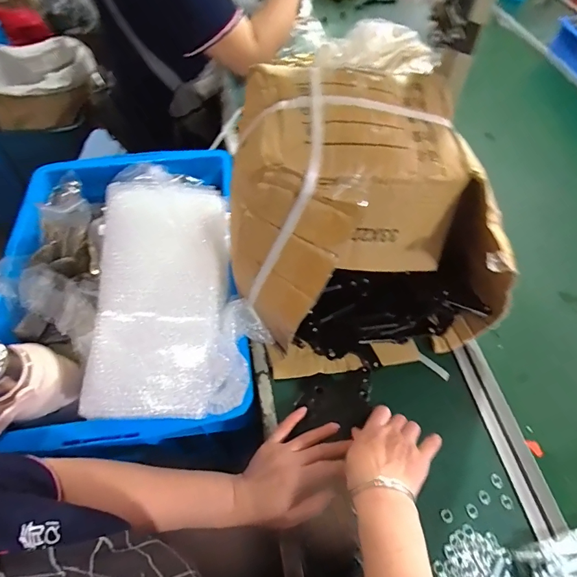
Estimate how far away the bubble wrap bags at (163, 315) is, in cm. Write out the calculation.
Opposite edges: (168, 184), (168, 418)
Physical size ~ 30.6 cm
Apparent size = 418 - 184 = 234 px
Focal length ~ 400 px
Distance = focal length * physical size / apparent size = 400 * 30.6 / 234 = 52.3 cm
